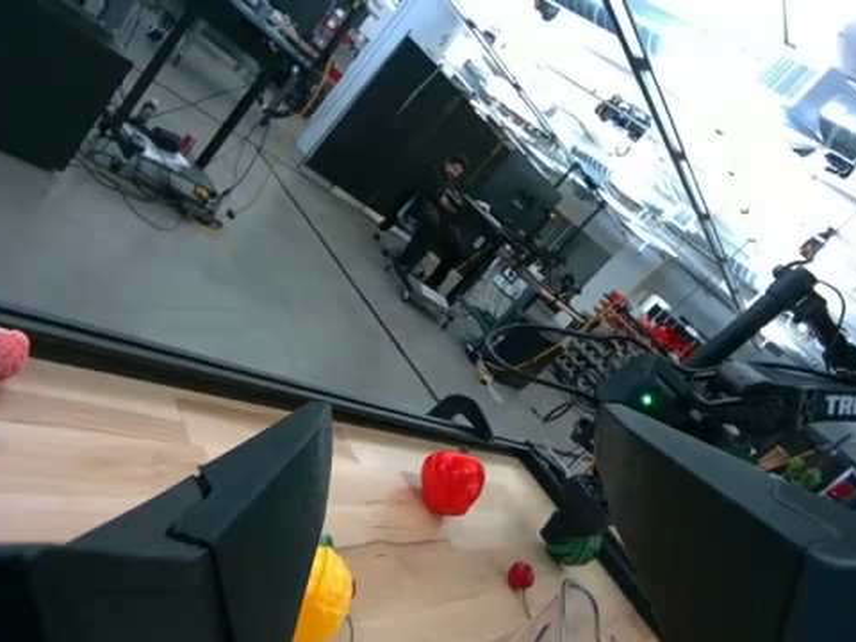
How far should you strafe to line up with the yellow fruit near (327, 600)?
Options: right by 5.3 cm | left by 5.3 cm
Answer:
left by 5.3 cm
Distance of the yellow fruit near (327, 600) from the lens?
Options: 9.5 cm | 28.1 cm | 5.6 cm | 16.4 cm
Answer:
28.1 cm
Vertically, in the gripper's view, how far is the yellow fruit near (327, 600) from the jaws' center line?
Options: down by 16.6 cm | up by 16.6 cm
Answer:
down by 16.6 cm
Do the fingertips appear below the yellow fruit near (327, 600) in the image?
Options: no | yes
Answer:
no
